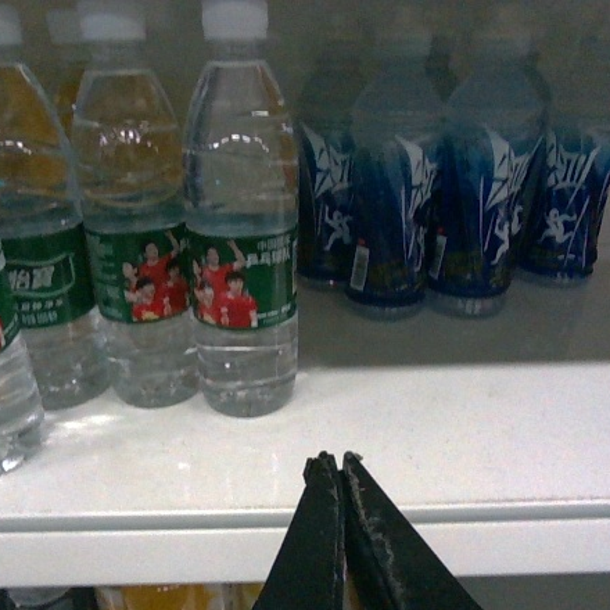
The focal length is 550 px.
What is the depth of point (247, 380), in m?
0.33
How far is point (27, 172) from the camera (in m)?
0.29
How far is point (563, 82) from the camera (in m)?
0.45
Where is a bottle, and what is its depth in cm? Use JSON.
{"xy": [240, 155], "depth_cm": 27.4}
